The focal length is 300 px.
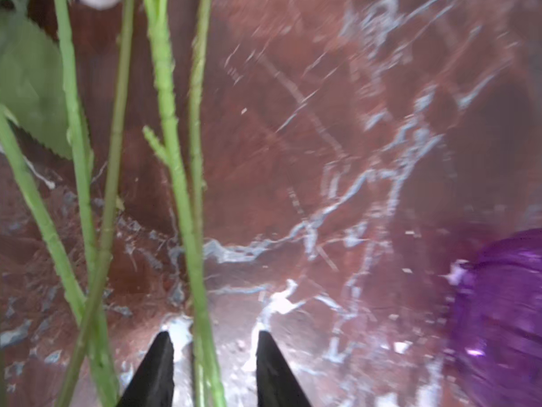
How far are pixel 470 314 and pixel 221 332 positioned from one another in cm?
12.9

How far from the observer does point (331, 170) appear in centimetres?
15.9

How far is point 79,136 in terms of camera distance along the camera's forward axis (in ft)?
0.322

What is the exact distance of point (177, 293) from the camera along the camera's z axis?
0.128 m

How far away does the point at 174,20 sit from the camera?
0.123 metres

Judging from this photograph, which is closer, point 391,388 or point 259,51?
point 259,51

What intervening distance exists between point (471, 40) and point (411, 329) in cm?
15.9

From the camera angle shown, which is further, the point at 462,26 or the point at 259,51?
the point at 462,26

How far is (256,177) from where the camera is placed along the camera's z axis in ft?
0.465

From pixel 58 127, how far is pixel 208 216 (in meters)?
0.071

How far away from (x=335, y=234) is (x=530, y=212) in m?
0.135

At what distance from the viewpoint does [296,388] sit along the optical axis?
76 mm

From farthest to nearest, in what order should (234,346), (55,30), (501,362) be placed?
(501,362) > (234,346) > (55,30)

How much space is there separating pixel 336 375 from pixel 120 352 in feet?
0.341

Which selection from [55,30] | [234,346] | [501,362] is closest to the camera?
[55,30]

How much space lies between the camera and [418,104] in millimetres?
181

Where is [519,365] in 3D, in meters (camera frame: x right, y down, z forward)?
(0.107, 0.066, 0.163)

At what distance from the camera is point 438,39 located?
0.186 meters

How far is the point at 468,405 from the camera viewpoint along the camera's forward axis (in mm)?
197

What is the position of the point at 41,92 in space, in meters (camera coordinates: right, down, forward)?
(-0.087, -0.039, 0.097)

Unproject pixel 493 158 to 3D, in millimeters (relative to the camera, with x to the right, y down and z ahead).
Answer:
(127, -26, 204)

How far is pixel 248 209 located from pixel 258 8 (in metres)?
0.091

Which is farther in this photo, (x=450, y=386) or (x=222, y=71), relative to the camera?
(x=450, y=386)
